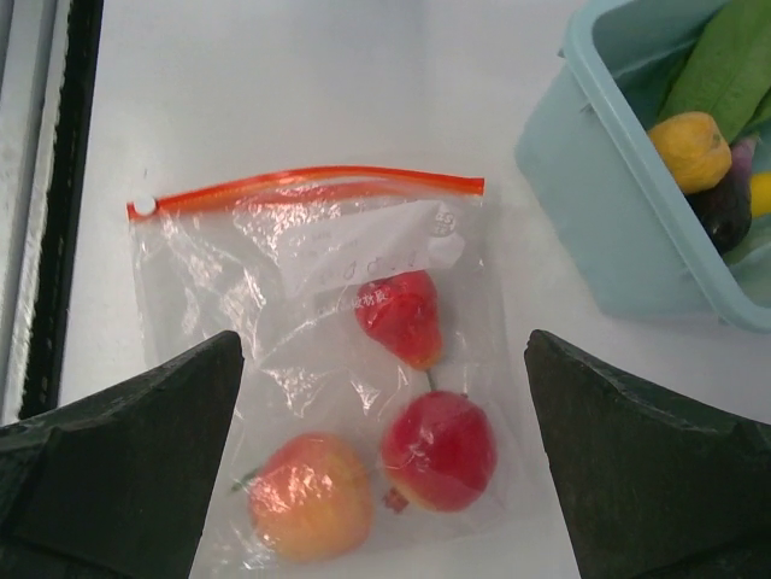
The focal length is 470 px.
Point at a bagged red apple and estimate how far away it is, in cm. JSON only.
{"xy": [370, 440], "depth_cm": 31.0}
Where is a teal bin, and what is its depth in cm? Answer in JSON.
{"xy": [646, 258], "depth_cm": 29.9}
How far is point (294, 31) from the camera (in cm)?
39.5
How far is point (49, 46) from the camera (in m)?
0.360
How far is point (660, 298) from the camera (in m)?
0.307
